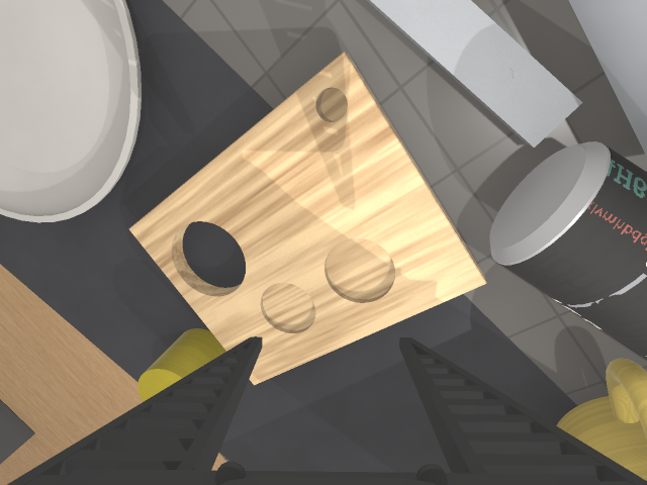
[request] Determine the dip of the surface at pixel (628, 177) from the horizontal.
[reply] 53 degrees
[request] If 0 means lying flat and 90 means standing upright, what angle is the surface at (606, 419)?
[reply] 82 degrees
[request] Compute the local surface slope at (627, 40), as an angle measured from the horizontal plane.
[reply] 90 degrees
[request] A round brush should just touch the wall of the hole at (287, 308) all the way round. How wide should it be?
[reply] 3 cm
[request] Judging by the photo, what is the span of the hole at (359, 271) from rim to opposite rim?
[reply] 4 cm
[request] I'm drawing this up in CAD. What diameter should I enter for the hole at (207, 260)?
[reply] 4 cm
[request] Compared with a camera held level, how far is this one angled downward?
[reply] 65 degrees
